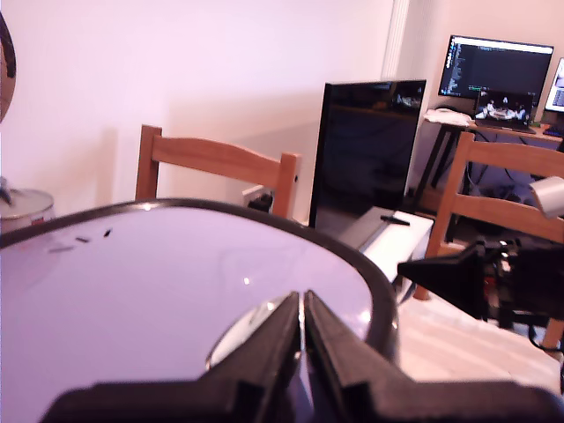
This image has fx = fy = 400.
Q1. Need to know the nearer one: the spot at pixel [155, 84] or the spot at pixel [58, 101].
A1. spot at pixel [58, 101]

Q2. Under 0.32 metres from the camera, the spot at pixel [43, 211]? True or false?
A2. false

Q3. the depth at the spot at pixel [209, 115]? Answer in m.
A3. 0.906

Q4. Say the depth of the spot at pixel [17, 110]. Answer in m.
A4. 0.574

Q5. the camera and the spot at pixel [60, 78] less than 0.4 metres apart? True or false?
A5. false

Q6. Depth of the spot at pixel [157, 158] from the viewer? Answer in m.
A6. 0.704

